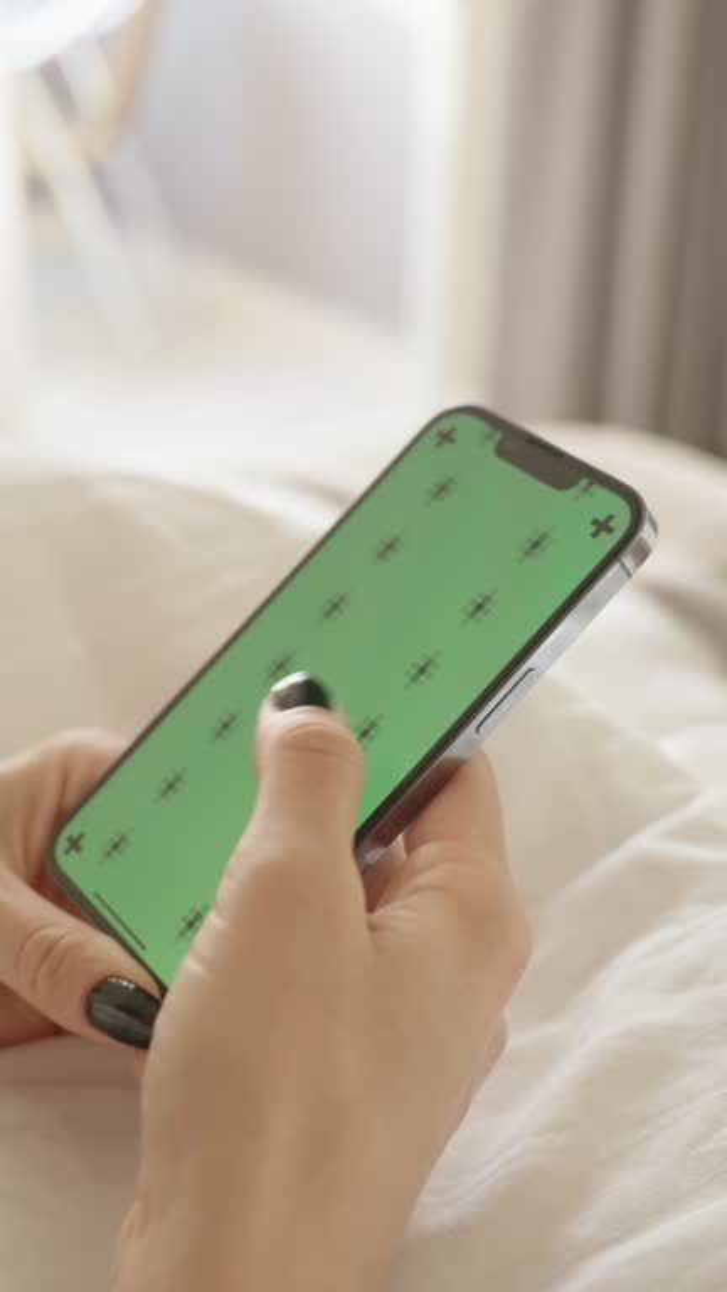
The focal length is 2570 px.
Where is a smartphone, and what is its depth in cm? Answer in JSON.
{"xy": [382, 655], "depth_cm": 49.2}
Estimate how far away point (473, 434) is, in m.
0.515
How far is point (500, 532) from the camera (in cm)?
49.2
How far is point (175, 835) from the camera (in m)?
0.501
